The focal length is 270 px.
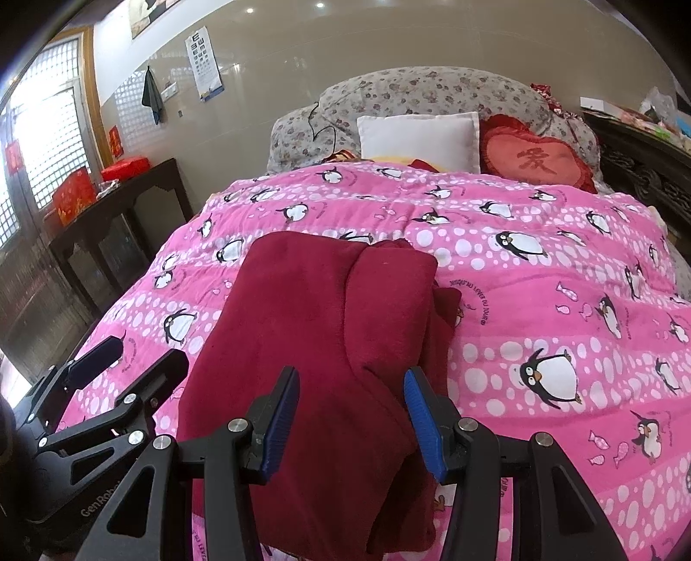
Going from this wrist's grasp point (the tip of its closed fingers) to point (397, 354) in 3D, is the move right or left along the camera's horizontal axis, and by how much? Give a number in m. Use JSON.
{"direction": "right", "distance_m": 0.025}

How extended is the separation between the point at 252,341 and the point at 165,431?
139mm

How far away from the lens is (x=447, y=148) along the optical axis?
0.651 m

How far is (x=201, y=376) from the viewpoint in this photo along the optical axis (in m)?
0.165

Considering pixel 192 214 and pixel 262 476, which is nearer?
pixel 262 476

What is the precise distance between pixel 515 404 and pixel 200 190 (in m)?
1.919

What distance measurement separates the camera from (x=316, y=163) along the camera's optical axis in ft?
2.670

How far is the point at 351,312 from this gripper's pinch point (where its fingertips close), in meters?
0.054

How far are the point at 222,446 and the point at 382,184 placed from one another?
457 millimetres

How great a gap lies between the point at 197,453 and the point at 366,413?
3.01 inches

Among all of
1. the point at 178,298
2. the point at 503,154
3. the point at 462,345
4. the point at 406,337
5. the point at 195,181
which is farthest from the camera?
the point at 195,181

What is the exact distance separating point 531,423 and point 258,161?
1567 mm

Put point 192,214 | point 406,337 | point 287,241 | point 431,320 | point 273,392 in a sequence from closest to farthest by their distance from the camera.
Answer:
point 273,392 < point 406,337 < point 431,320 < point 287,241 < point 192,214

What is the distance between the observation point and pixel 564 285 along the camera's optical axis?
0.184 m

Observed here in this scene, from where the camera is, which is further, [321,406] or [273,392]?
[321,406]

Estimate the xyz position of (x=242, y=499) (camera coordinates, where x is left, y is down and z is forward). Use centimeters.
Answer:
(2.5, 4.6, 4.8)

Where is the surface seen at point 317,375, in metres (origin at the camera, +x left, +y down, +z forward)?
(0.016, 0.036, 0.137)

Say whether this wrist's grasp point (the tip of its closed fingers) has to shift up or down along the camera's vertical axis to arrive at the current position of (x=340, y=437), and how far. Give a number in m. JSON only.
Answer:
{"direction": "down", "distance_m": 0.024}

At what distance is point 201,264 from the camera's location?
14.29 inches

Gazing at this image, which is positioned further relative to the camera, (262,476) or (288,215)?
(288,215)

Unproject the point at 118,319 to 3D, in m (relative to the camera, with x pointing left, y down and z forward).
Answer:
(0.342, 0.020, 0.288)

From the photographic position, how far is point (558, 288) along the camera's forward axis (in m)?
0.184

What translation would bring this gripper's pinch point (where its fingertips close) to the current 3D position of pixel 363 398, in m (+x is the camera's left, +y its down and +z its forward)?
(-0.007, 0.007, -0.008)

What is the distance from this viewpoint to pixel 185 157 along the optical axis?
1305 mm

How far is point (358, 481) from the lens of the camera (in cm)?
10.1

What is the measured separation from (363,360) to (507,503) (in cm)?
13.1

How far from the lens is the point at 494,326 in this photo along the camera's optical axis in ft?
0.637
